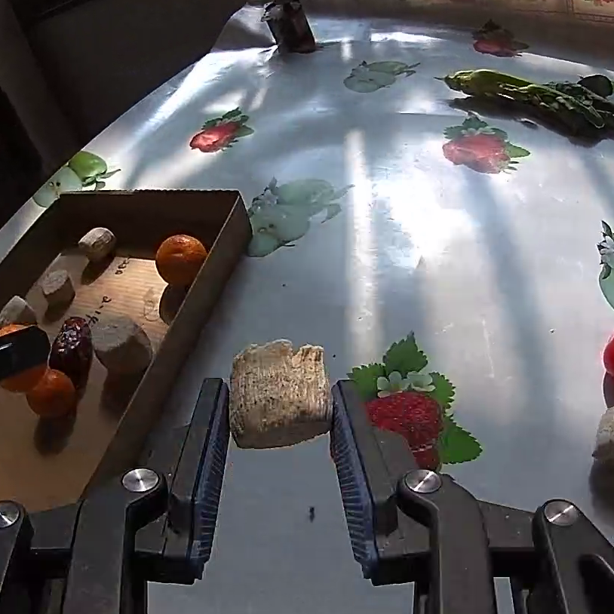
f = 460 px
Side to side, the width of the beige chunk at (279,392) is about 0.026 m.
